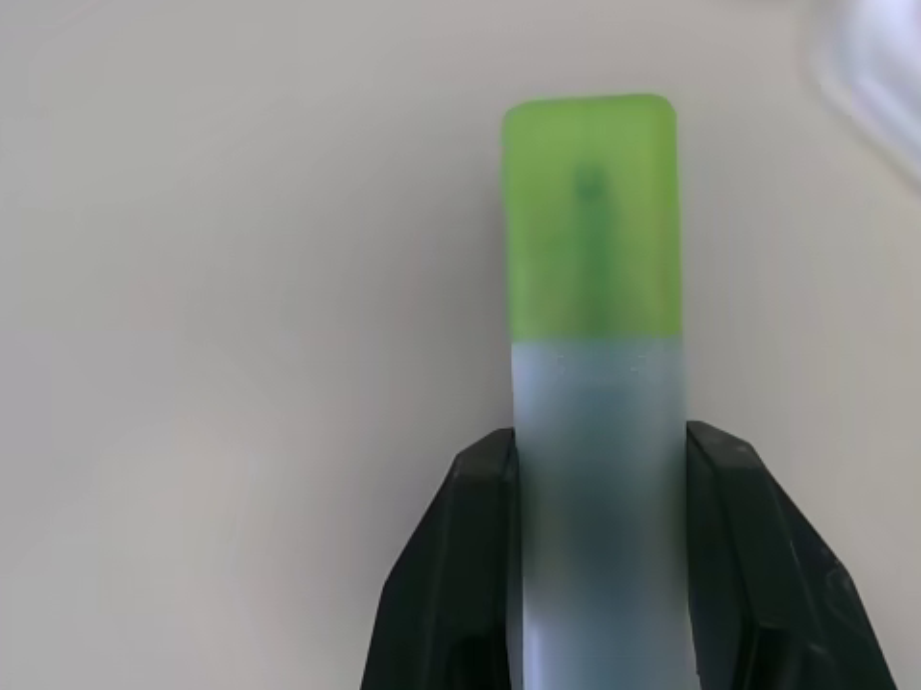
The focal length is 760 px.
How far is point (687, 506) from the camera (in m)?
0.11
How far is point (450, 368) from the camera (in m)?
0.15
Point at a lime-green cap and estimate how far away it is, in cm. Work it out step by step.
Location: (589, 164)
Opposite edges: (588, 99), (595, 337)
Span in pixels = sqrt((595 - 588)^2 + (337 - 99)^2) = 238 px
Actual span ≈ 3.4 cm
Depth = focal length * actual span / span in pixels = 760 * 3.4 / 238 = 10.9 cm
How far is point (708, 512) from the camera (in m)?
0.10
